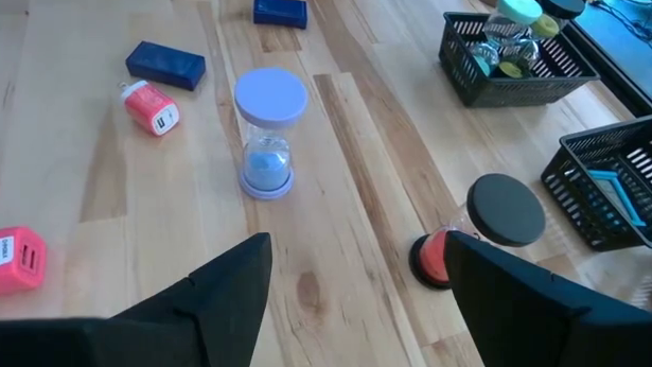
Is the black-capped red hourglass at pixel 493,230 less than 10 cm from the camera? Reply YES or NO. NO
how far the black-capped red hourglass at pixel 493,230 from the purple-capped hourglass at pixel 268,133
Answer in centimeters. approx. 14.8 cm
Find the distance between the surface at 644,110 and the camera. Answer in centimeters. approx. 42.5 cm
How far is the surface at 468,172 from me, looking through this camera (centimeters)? approx. 33.8 cm
